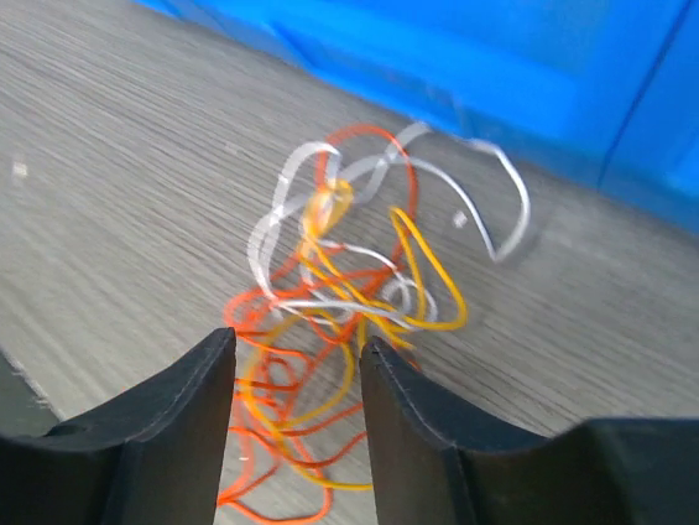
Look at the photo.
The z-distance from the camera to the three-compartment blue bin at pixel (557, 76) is 11.6cm.
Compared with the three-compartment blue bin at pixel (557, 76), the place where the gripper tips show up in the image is lower.
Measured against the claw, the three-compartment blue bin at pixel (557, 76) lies right.
